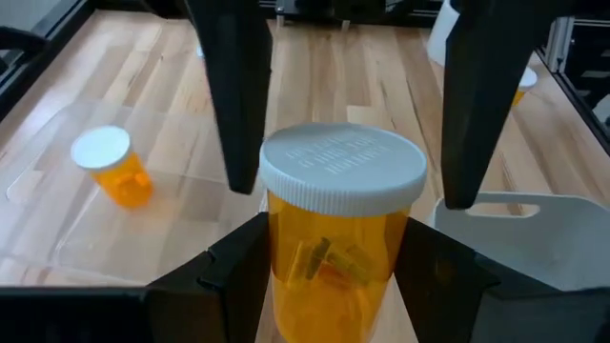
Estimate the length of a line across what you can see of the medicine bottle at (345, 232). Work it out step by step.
Physical size ≈ 3.7 cm
Edges: (271, 232), (403, 232)
Size in the image = 403 - 271 = 132 px
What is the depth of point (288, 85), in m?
0.412
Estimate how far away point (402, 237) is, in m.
0.089
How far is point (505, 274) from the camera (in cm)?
6.3
